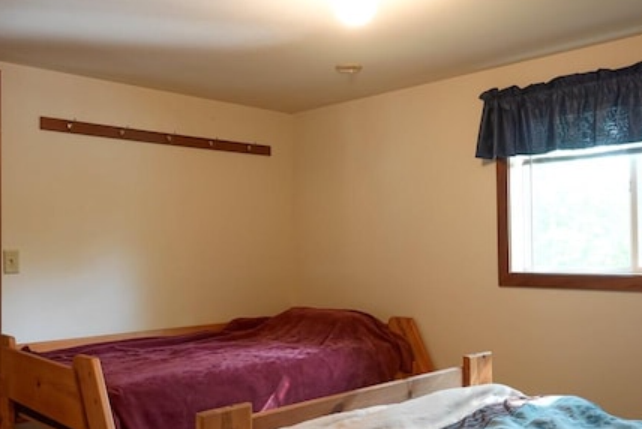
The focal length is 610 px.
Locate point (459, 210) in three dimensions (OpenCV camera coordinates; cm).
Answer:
(78, -2, 342)

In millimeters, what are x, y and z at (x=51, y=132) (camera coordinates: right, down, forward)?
(-1439, -435, 3288)

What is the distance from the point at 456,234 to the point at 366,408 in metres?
1.70

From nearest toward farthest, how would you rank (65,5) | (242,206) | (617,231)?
(65,5)
(617,231)
(242,206)

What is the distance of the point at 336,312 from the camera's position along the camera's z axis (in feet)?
12.4

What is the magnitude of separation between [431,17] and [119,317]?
2336 mm

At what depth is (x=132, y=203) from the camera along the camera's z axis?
11.7 ft

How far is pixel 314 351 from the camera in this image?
3.20 metres

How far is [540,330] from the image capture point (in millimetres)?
3063

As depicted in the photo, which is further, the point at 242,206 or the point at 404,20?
the point at 242,206

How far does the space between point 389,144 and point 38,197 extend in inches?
79.9

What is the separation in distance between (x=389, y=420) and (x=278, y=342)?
179 centimetres

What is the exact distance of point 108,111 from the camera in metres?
3.51

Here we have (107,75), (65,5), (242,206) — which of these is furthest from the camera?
(242,206)

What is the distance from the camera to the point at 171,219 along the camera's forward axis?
376 cm

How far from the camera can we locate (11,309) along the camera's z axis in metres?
3.11

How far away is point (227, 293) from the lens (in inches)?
158

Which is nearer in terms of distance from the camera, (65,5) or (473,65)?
(65,5)

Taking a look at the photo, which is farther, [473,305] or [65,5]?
[473,305]

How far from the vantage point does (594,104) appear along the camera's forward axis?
112 inches

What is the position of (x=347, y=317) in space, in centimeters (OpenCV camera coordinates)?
(16, 63, 368)

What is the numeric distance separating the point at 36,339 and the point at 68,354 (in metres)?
0.22

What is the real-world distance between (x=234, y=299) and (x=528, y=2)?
2575 mm
